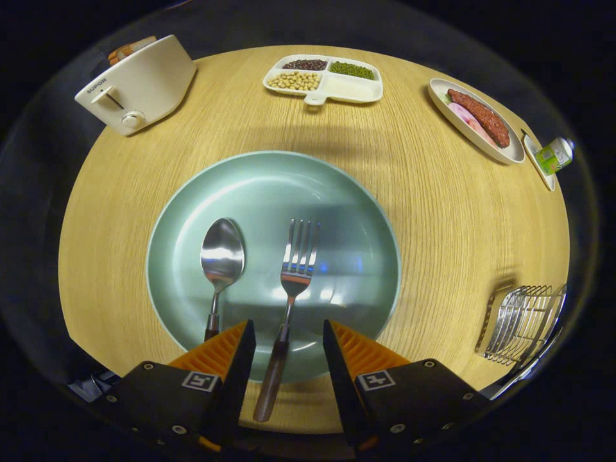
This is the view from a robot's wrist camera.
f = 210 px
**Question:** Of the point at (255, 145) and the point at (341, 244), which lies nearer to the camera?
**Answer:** point at (341, 244)

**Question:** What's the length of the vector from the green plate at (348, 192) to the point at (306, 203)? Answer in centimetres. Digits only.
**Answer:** 3.7

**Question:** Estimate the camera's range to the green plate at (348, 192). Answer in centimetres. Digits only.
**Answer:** 16.5

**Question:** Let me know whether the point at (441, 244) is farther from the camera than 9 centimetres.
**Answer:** Yep

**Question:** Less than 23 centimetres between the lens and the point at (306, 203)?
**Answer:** Yep

